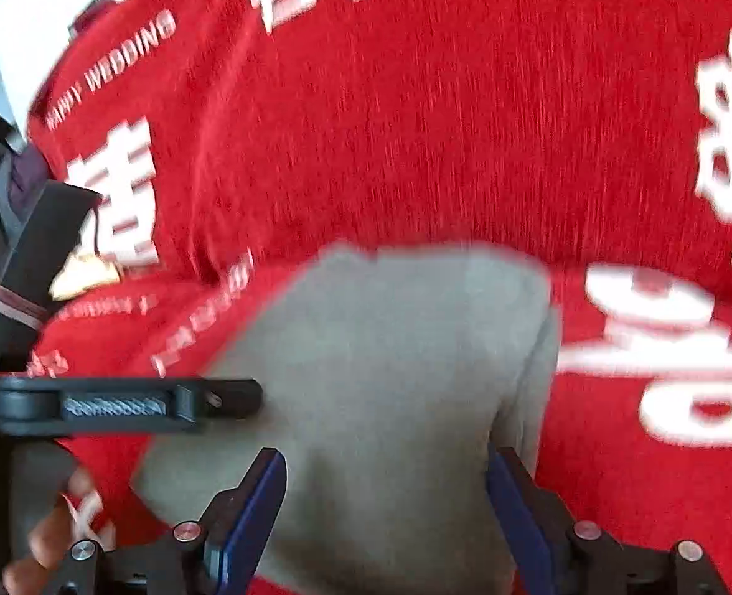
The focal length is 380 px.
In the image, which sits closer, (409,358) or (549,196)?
(409,358)

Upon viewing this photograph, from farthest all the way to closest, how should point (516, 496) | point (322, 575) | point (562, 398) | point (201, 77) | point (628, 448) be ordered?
point (201, 77) → point (562, 398) → point (628, 448) → point (322, 575) → point (516, 496)

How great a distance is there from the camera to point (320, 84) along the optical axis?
0.322 m

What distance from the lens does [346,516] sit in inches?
5.45

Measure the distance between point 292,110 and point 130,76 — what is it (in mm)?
369

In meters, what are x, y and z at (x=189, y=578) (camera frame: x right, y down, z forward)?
(-0.037, 0.055, 0.056)

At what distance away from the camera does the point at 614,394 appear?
0.627ft

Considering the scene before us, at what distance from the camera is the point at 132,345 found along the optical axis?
1.401ft

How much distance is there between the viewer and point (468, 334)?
0.203 metres

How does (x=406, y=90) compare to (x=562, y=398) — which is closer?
(x=562, y=398)

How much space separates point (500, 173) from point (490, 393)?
7.86 inches

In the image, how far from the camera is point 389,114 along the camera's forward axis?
30.8 cm

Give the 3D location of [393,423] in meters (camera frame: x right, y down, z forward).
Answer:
(0.013, 0.057, 0.168)

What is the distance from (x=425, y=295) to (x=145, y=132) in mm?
504

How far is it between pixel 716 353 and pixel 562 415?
15.8 centimetres

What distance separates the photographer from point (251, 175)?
1.282 ft

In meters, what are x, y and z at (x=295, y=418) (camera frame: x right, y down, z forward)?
(-0.035, 0.059, 0.179)

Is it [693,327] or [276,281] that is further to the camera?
[276,281]

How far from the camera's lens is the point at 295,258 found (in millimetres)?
427

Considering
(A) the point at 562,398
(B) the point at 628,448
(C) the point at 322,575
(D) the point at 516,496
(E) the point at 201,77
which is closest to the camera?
(D) the point at 516,496

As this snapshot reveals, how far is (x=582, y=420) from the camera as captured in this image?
18.1 cm

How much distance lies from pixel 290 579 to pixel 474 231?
0.299 meters

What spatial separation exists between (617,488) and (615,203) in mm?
227
